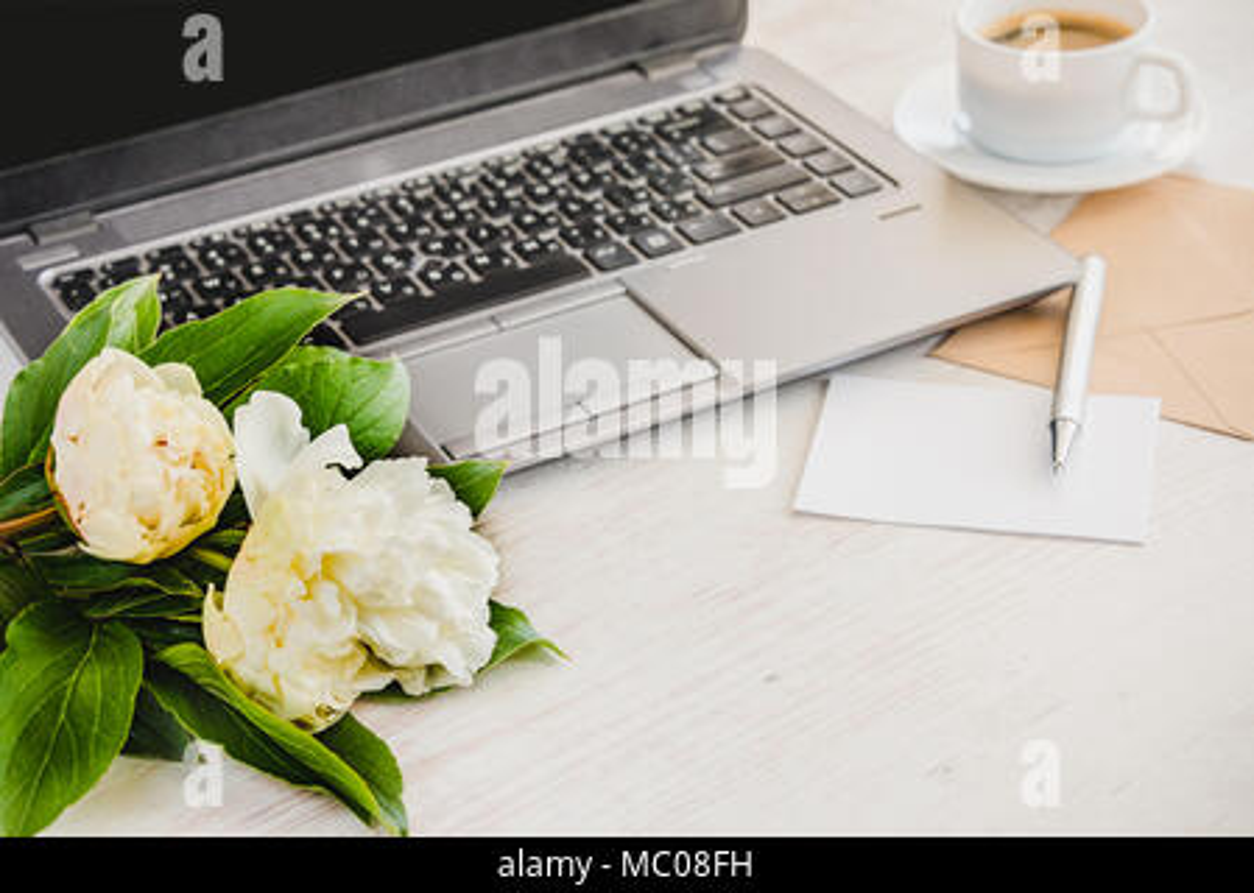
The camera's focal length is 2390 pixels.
> Of the two, the white saucer near [1023, 177] and the white peony flower near [344, 573], which one is farther back?
The more distant is the white saucer.
> What distance separates the blank white card from the camera?
78 centimeters, roughly.
> i need the depth for the laptop key near [465, 297]
84 centimeters, roughly.
> The laptop keyboard nearer to the lens than the spot at [291, 537]? (Y/N)
N
> what depth is the white pen at
It's roughly 80 centimeters from the lens.
> Is the spot at [224, 227] farther from the camera than the spot at [202, 668]? (Y/N)
Y
> Distance of the spot at [601, 48] from the lens?
It's roughly 97 centimeters from the lens.
